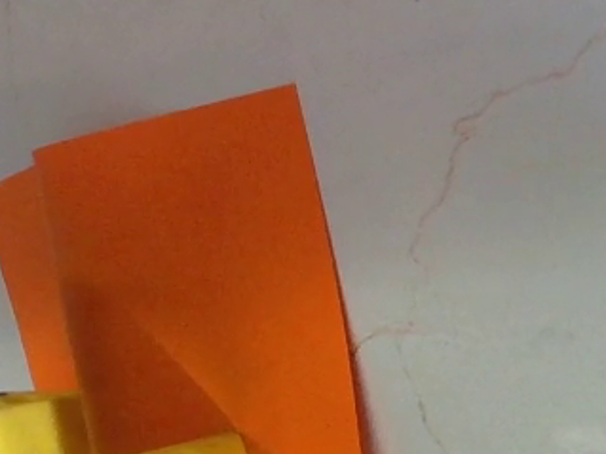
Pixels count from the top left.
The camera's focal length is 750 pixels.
The real-world distance between pixel (603,354) and the table at (599,61) is approximately five centimetres.
The real-world distance between pixel (428,302) and pixel (145,435) is approximately thirteen centimetres.
The real-world distance between pixel (487,221) and pixel (453,37) is approximately three centimetres.
The real-world distance between pixel (426,350) and pixel (380,14) is approximately seven centimetres.
Comparing the table at (599,61) and pixel (487,221), the more distant object is pixel (487,221).
The camera's distance to pixel (603,354) comes out to thirteen centimetres.
Pixel (426,350) is at a depth of fifteen centimetres.
The range from the camera to pixel (453,37) is thirteen centimetres.
